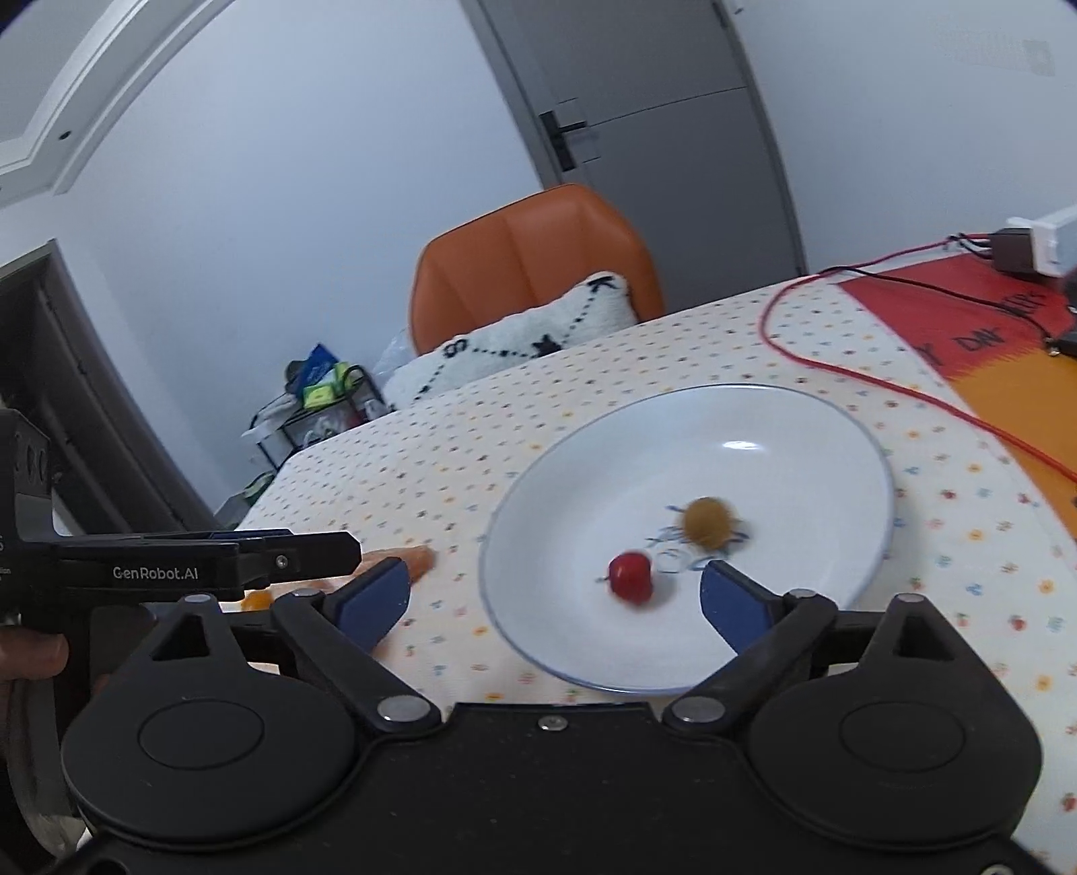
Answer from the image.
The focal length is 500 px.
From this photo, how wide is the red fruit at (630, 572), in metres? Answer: 0.020 m
